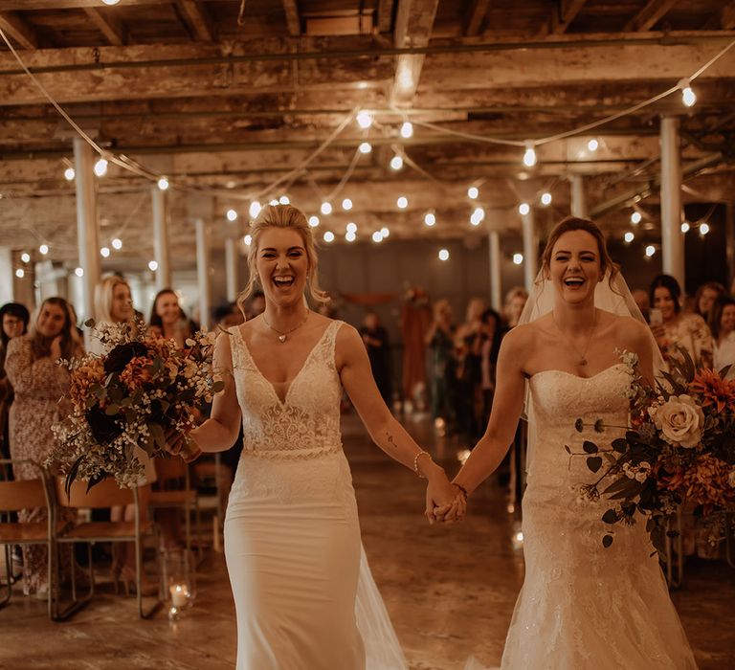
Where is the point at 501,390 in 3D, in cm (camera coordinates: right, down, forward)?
(47, 20, 311)

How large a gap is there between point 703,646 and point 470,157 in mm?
8302

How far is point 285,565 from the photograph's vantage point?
277 centimetres

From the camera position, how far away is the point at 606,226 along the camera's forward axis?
16.1 metres

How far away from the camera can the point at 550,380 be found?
2.98 m

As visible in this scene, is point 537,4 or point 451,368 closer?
point 537,4

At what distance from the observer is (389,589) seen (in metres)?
5.19

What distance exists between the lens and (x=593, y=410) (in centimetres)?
296

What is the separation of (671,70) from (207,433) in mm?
5617

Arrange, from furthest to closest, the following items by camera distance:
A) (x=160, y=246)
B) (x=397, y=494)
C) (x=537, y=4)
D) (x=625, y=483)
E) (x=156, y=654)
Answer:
1. (x=160, y=246)
2. (x=397, y=494)
3. (x=537, y=4)
4. (x=156, y=654)
5. (x=625, y=483)

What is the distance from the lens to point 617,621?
2.83 meters

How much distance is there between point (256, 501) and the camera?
112 inches

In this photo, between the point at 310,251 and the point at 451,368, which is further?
the point at 451,368

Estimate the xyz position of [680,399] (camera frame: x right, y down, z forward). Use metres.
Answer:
(0.89, 0.18, 2.54)

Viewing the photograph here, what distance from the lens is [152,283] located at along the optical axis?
21.1 metres

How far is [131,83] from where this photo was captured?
7051 millimetres

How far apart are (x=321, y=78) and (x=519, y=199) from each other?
7.61 m

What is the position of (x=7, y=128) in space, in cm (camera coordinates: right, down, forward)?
(-358, -205, 884)

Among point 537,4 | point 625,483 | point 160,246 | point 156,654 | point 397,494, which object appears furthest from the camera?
point 160,246

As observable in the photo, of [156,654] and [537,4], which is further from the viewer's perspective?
[537,4]

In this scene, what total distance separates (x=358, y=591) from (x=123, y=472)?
110 centimetres

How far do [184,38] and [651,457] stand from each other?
593 centimetres

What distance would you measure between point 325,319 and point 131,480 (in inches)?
32.0
